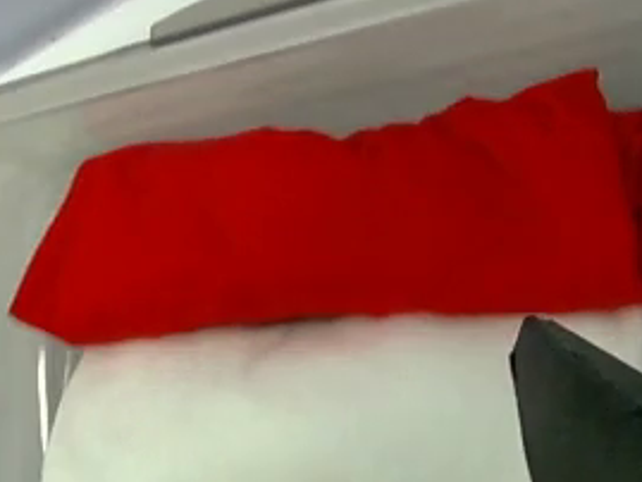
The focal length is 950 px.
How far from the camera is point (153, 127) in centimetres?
41.9

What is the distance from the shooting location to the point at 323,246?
1.150 ft

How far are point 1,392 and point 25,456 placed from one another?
3.4cm

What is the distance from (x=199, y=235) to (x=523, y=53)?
142 mm

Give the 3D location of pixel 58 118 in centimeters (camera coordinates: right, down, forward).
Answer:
(-11.9, -5.6, 42.0)

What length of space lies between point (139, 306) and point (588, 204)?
0.611 ft

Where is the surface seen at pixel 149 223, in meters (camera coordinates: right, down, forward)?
(-0.072, -0.008, 0.390)

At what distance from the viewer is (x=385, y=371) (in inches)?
13.55

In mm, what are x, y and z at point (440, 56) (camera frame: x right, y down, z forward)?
(44, -68, 349)

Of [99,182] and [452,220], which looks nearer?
[452,220]

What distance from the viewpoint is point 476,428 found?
321 mm

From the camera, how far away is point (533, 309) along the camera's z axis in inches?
12.63

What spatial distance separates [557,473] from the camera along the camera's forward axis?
0.131 m

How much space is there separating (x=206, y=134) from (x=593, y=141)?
6.81 inches

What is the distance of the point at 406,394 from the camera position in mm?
336

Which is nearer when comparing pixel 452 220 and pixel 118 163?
pixel 452 220

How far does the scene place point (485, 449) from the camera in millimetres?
318

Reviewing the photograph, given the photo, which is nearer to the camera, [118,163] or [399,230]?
[399,230]

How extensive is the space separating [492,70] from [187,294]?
0.485ft

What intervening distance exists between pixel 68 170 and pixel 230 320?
0.163 meters

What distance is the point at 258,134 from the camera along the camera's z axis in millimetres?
381
